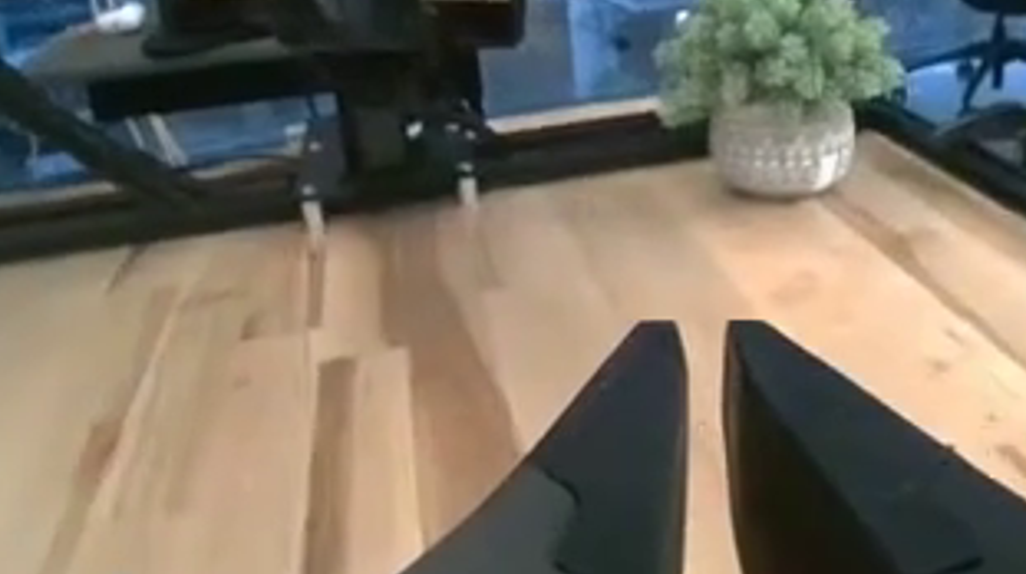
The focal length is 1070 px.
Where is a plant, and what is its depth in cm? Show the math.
Position in the image: (773, 44)
Edge pixels: (657, 57), (886, 27)
Span in the image = √((886 - 657)² + (57 - 27)²) = 231 px
Physical span ≈ 14.3 cm
Depth = focal length · physical span / span in the image = 1070 · 14.3 / 231 = 66.2 cm
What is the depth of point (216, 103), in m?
1.01
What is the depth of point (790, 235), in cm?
62.7
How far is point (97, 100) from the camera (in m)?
1.01
